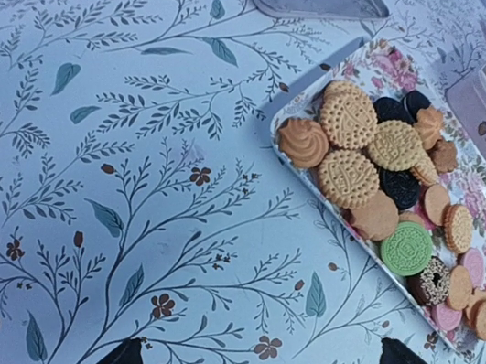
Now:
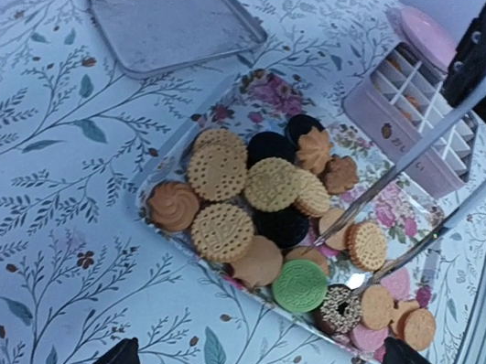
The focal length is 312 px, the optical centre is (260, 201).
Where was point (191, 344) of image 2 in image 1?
[296, 288]
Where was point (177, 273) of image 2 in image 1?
[295, 210]
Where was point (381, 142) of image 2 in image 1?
[475, 137]
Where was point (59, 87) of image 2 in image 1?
[188, 3]
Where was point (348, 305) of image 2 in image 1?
[441, 278]
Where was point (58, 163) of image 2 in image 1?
[182, 72]
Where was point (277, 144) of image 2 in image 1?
[399, 112]
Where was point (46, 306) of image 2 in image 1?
[143, 218]
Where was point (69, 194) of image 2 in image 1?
[191, 105]
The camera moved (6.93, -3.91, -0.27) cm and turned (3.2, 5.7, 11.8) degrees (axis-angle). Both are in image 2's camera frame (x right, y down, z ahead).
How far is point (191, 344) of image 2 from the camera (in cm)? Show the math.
Match in image 1: (296, 288)
Lens distortion: too large to triangulate
Depth: about 21.5 cm
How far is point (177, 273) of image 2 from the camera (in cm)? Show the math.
Match in image 1: (295, 210)
Lens distortion: small
With the camera's turn undone = (295, 210) rotated by (-3.2, -5.7, -11.8) degrees = (267, 223)
Shift in x = 267 - 177 = 90 px
Pixels from centre = 267 - 260 = 7 px
Depth = (focal length * move right - pixels from centre * move ahead) / shift = (312 * 6.93 - 7 * (-0.27)) / 90 = (2162.16 - (-1.89)) / 90 = 2164.05 / 90 = 24.0 cm
